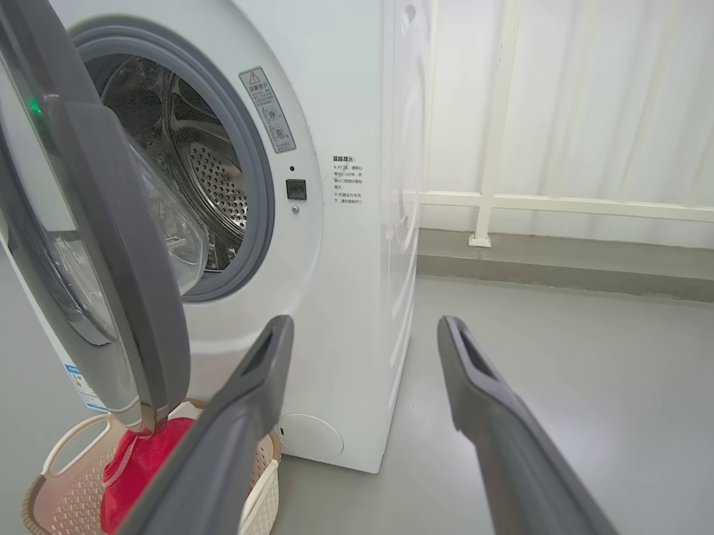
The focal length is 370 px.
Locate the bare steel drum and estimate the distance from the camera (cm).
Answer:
[205, 171], 84.2 cm

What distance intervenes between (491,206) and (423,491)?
0.968 m

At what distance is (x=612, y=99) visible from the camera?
3.682 ft

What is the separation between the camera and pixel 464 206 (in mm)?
1365

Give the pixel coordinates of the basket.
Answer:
[265,483]

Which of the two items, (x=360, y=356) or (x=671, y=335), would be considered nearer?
(x=360, y=356)

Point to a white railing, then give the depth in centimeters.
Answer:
[584, 204], 120.6 centimeters

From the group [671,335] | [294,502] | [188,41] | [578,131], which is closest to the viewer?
[188,41]

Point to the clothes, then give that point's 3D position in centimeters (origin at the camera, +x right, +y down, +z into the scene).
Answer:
(138, 461), at (-27.2, 24.1, 42.6)

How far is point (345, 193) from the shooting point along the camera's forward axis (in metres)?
0.383

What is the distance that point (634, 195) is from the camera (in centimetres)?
120.1

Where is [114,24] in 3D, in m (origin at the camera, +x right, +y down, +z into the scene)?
(-0.255, -0.257, 0.391)

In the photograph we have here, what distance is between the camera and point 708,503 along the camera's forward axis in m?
0.511

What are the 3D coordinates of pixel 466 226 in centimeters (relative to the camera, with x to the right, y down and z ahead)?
(41.0, -15.1, 138.7)

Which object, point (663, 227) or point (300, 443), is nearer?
point (300, 443)

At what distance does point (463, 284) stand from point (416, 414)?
0.623 metres

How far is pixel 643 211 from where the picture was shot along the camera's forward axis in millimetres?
1174

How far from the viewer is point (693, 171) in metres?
1.135

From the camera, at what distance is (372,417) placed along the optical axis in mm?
506

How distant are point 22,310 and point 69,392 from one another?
1.939 feet

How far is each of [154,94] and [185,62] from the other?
44.6 centimetres

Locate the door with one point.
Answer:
(123, 261)
